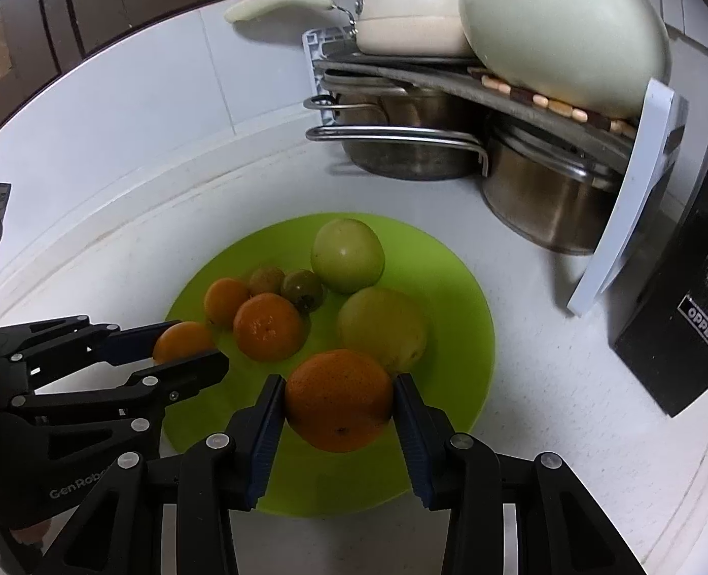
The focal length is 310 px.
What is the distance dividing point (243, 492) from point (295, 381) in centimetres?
5.0

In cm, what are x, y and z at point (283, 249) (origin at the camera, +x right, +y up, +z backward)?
(-5.6, 3.1, -24.7)

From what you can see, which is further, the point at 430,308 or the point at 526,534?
the point at 430,308

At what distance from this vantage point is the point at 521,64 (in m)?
0.13

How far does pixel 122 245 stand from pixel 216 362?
0.30 m

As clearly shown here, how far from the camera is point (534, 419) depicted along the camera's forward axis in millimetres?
148

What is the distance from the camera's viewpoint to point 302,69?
35.9cm

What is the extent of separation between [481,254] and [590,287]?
101mm

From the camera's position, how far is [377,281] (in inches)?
8.42

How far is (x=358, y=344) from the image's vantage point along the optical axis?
0.15 metres

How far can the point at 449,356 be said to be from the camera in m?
0.17

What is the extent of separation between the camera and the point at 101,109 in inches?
9.88

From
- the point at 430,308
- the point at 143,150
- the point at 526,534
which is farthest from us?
the point at 143,150

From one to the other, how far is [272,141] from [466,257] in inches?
12.57

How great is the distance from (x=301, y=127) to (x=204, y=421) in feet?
1.31

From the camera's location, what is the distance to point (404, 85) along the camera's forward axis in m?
0.23

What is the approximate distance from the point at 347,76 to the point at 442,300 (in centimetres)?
24.0

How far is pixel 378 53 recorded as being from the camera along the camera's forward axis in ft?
0.81

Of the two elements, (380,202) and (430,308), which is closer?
(430,308)

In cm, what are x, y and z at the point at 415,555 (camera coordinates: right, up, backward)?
(3.2, -13.1, -10.9)

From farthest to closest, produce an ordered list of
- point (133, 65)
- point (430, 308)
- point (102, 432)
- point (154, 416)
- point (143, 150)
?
point (143, 150) → point (133, 65) → point (430, 308) → point (154, 416) → point (102, 432)

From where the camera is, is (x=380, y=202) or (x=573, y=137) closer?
(x=573, y=137)

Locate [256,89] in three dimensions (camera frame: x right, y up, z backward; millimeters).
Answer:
(-130, 273, -351)
